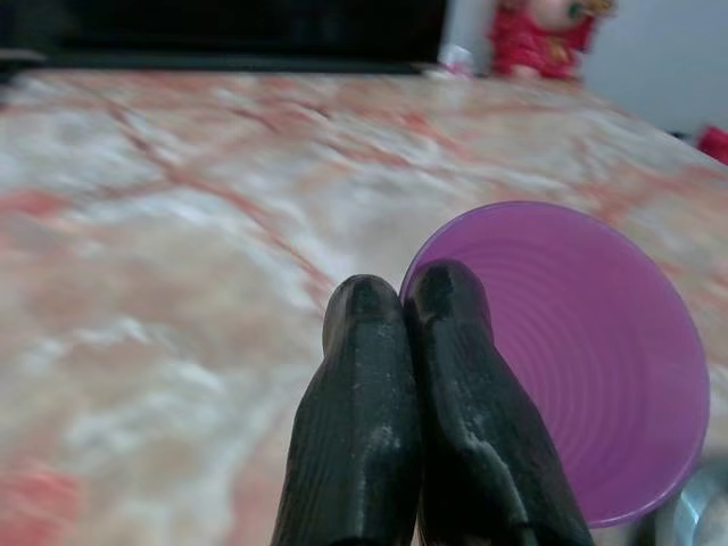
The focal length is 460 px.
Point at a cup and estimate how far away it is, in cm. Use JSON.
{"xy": [590, 364], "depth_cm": 13.2}
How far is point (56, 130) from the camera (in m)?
0.49
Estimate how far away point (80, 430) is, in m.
0.23
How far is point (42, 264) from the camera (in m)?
0.32
